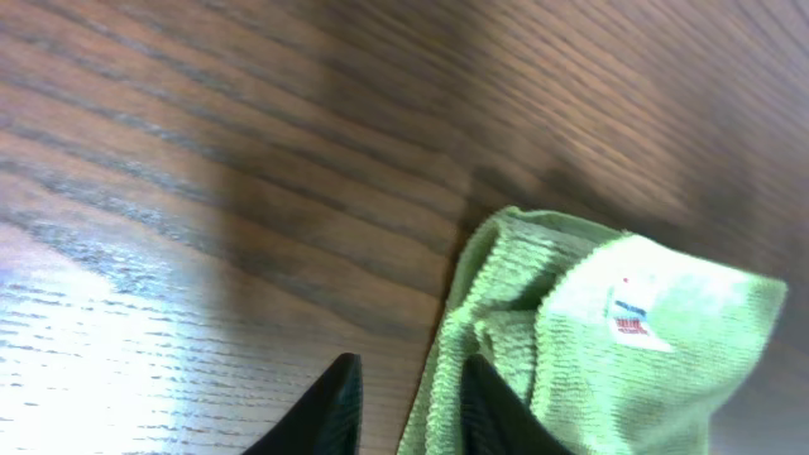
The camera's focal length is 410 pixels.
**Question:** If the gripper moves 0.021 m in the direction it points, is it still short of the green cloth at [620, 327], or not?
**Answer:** Yes.

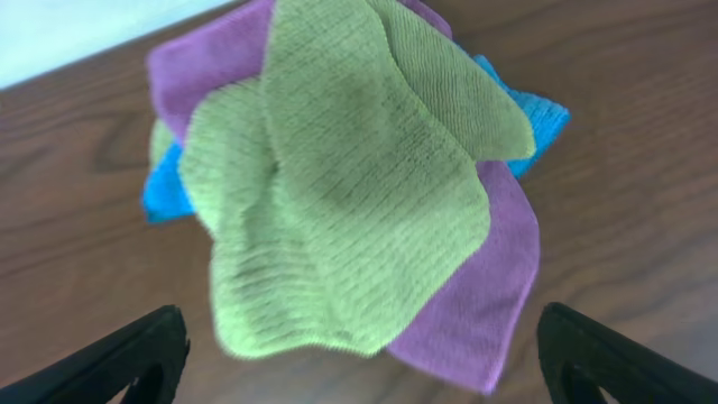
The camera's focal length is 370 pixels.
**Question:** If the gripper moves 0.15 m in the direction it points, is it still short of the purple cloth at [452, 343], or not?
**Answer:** No.

